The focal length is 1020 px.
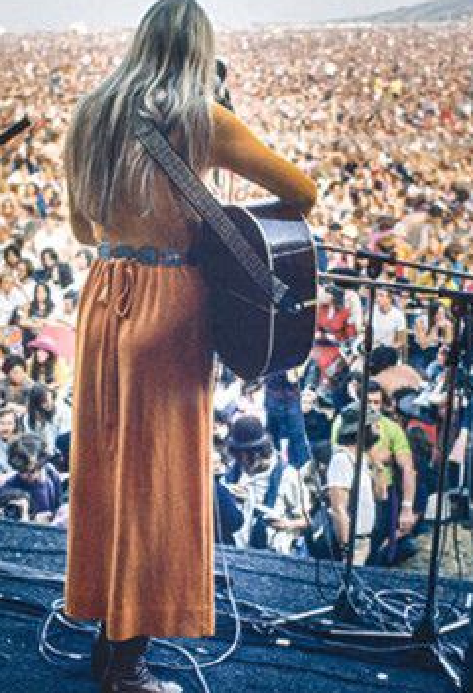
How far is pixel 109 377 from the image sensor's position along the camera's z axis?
215cm

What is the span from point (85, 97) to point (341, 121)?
8.82 m

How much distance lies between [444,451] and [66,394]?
12.8 feet

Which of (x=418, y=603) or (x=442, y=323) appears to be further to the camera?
(x=442, y=323)

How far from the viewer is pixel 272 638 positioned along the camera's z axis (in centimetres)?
270

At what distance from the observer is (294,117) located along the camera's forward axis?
10722 mm

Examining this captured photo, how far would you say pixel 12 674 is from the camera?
2.46 metres

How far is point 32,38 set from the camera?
10.2 metres

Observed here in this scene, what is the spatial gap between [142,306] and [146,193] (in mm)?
232

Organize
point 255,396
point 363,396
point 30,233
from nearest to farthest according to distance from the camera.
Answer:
1. point 363,396
2. point 255,396
3. point 30,233

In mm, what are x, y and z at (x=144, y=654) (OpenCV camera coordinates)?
(-213, 718, 2349)

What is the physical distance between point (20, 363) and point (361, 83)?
5582 mm

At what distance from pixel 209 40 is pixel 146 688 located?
141cm

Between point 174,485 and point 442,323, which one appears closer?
point 174,485

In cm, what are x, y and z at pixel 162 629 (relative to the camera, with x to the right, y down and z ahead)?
(-16, 60, 215)

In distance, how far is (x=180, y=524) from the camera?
7.01 ft

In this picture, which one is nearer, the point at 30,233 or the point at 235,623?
the point at 235,623

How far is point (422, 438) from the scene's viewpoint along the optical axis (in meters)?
5.45

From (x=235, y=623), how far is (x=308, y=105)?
819 cm

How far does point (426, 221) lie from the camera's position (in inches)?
376

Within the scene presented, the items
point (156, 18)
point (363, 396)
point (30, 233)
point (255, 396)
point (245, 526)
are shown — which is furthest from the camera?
point (30, 233)

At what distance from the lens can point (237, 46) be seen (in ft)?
30.5

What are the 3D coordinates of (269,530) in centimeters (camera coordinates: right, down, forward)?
(15, 85, 471)
